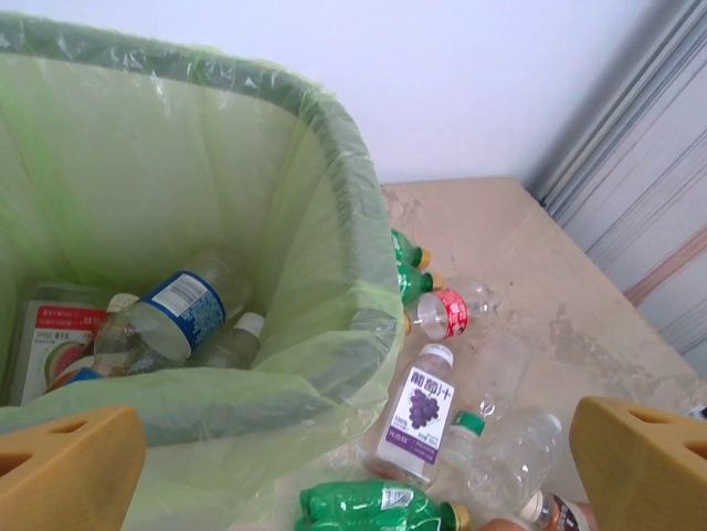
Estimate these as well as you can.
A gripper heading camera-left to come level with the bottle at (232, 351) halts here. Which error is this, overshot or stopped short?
stopped short

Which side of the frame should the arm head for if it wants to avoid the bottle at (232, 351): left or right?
right

